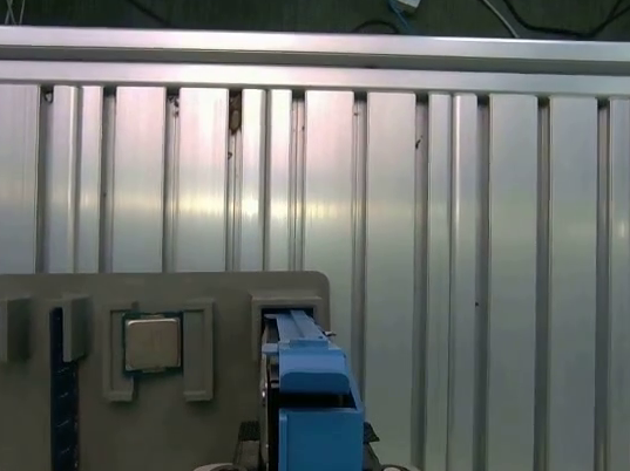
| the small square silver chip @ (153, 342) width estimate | 1.3 inches |
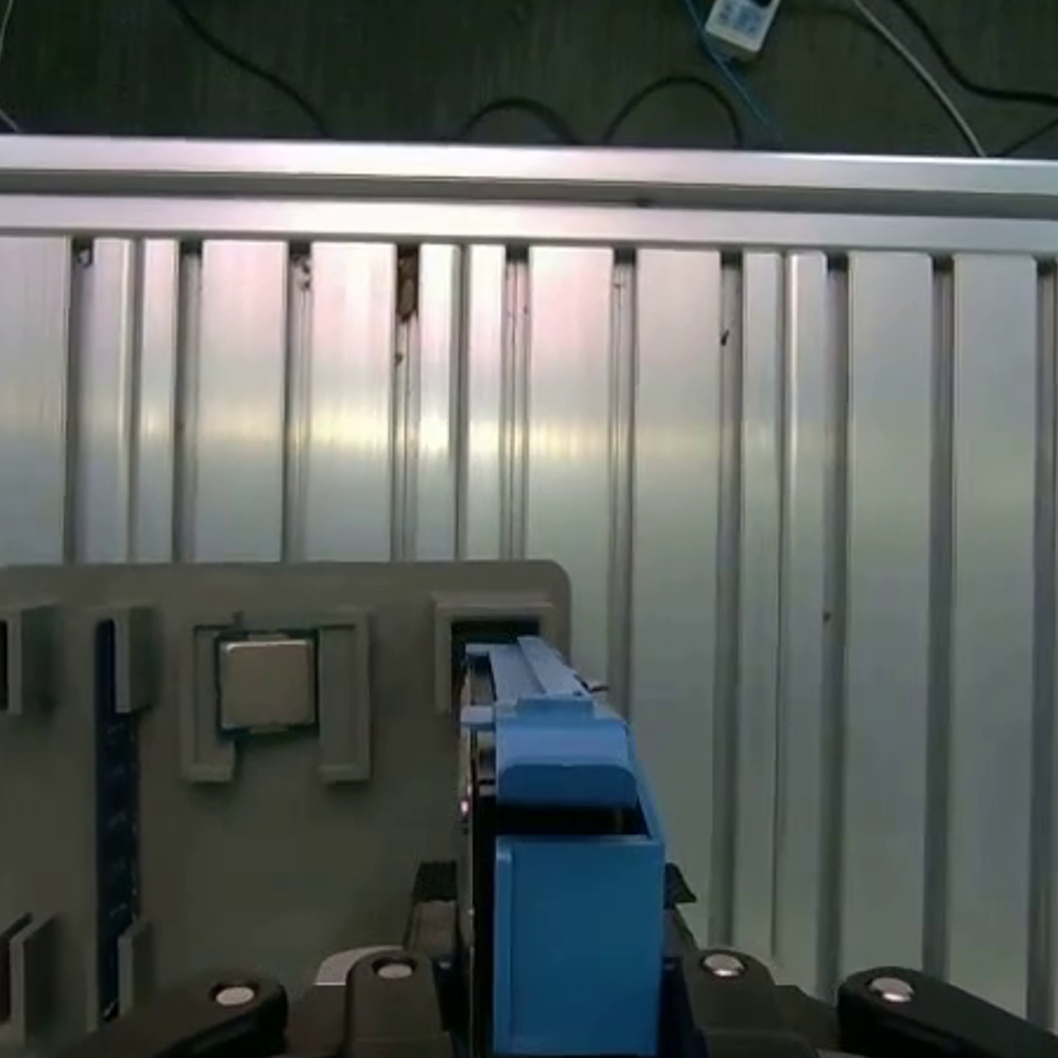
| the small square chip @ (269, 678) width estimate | 1.3 inches |
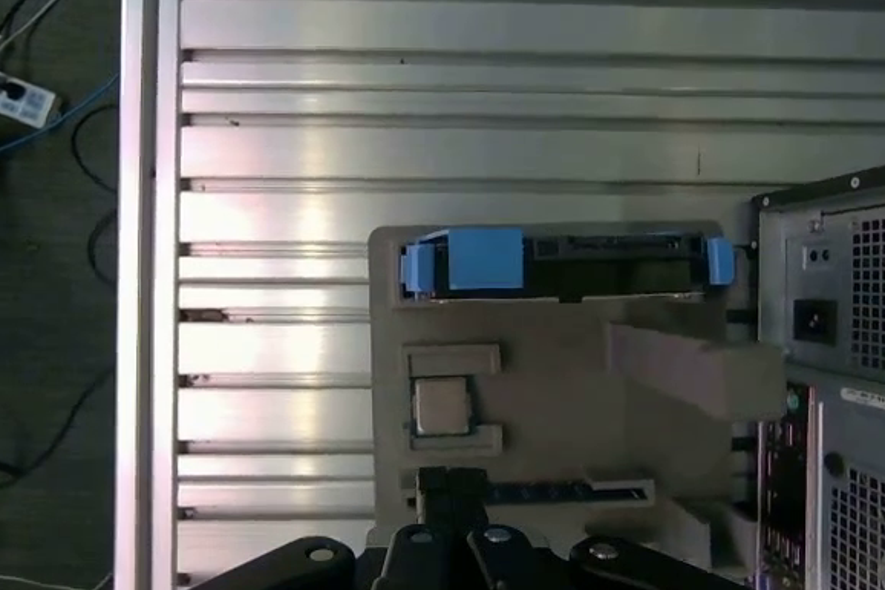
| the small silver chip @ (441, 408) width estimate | 1.3 inches |
